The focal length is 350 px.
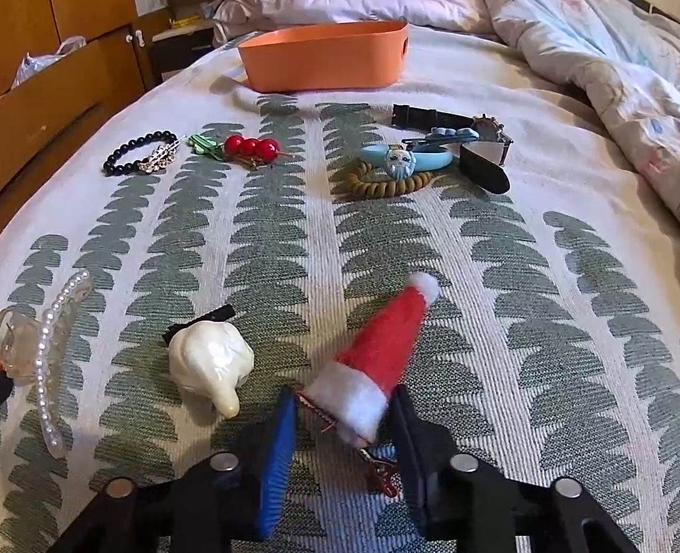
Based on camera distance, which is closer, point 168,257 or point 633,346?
point 633,346

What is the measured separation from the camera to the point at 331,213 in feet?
0.68

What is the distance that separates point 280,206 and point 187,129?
19.3cm

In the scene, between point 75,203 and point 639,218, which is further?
point 75,203

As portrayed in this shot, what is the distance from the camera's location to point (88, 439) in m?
0.12

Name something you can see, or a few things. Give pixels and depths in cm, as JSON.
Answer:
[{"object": "bin", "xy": [323, 57], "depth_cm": 33.0}, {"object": "Santa hat clip", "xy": [378, 354], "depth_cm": 11.1}, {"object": "blue hair clip", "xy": [456, 134], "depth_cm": 22.1}]

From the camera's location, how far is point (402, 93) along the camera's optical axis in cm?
35.1

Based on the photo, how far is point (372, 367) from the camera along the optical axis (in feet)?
0.35

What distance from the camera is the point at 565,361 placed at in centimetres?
12.5

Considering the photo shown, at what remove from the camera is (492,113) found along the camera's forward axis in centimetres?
31.9

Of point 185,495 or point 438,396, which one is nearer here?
point 185,495

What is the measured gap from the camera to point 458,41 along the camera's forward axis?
564 mm

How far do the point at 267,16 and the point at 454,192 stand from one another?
81.7cm

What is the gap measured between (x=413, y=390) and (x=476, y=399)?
0.080 ft

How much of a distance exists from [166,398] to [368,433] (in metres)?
0.10

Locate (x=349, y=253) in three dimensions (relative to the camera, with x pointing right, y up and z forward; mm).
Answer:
(5, 11, 179)

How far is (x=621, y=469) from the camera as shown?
0.09 metres

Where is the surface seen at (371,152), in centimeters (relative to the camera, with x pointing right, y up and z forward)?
(2.0, 8.0, 21.7)
